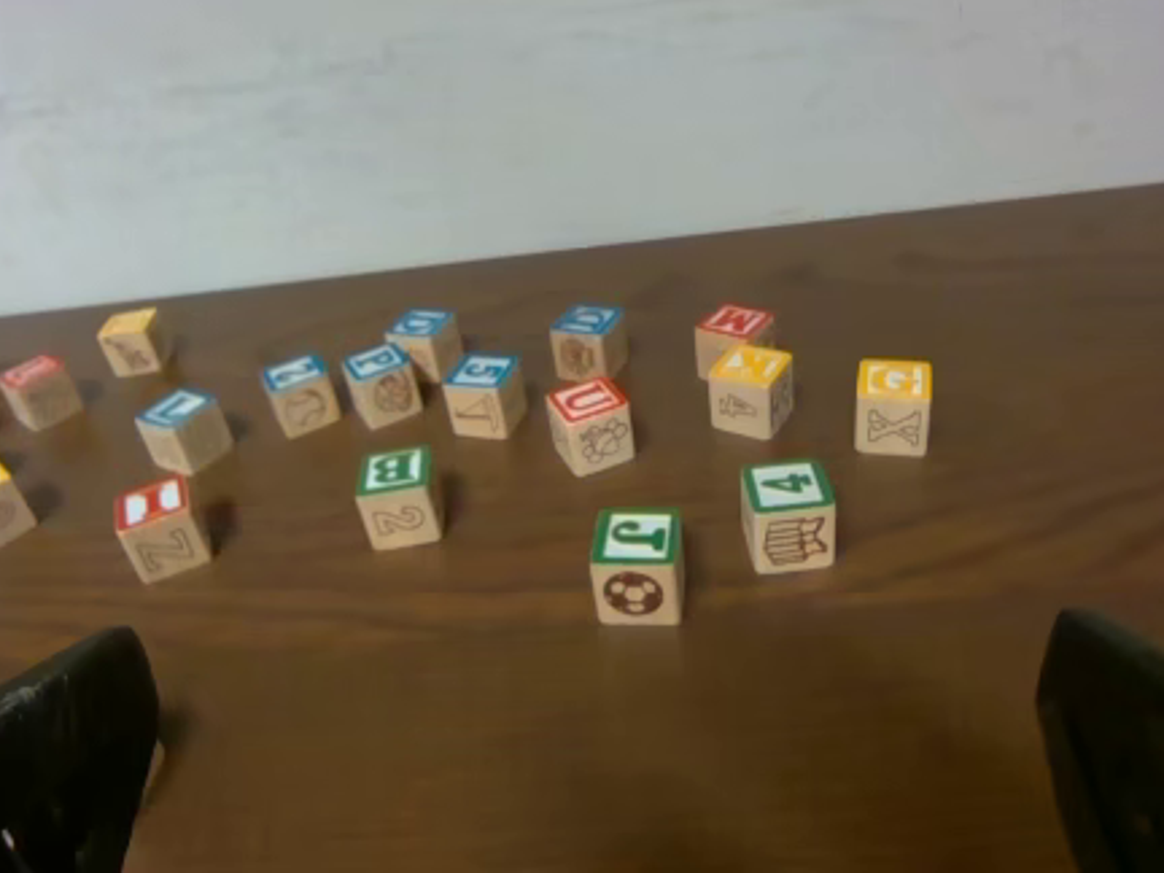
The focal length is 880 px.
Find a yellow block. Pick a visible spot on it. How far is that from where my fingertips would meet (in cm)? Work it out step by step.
Where the fingertips would meet: at (576, 704), depth ≈ 9.5 cm
Yellow block: at (890, 378), depth ≈ 37.7 cm
Forward = object depth − fingertip depth = 37.7 − 9.5 = 28.2 cm
Right of the fingertips ≈ 13.5 cm
Down from the fingertips ≈ -3.7 cm
Distance = √(forward² + right² + down²) = √(28.2² + 13.5² + (-3.7)²) = 31.5 cm
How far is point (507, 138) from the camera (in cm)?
58.7
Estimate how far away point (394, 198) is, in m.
0.611
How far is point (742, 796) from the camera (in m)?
0.259
